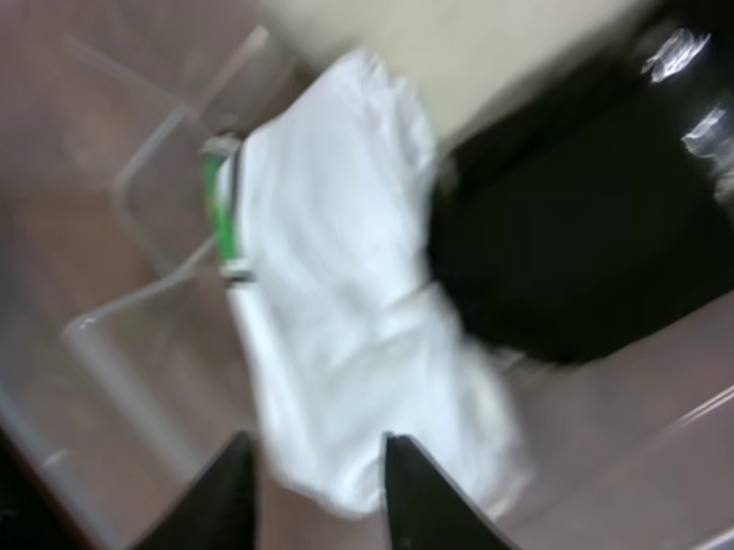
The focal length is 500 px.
**Question:** Next: pixel (409,523) or pixel (204,208), which is closer to the camera?
**Answer:** pixel (409,523)

**Question:** Estimate the distance between the camera and pixel (603,469). I need it in centimeters. Round it. Spell it out.
**Answer:** twenty-seven centimetres

**Question:** At what distance from the camera does pixel (617,113) appear? I need it in centimeters. Round it. Spell it out.
**Answer:** eighteen centimetres

**Question:** Tell me how far into the scene pixel (242,387) sits, measured from the camera. I need it in centimeters. Round it. Spell it out.
**Answer:** thirty centimetres

